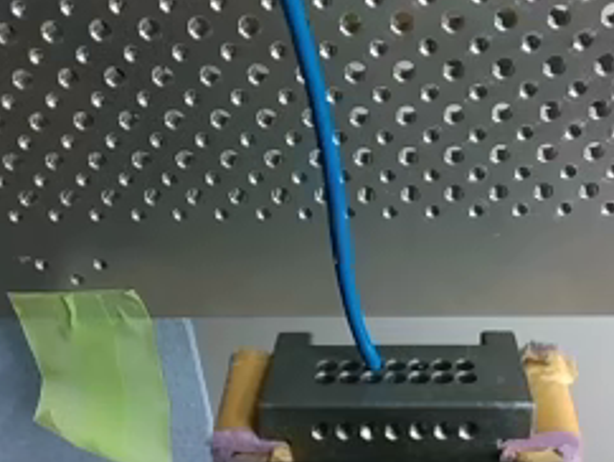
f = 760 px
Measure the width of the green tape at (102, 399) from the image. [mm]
74 millimetres

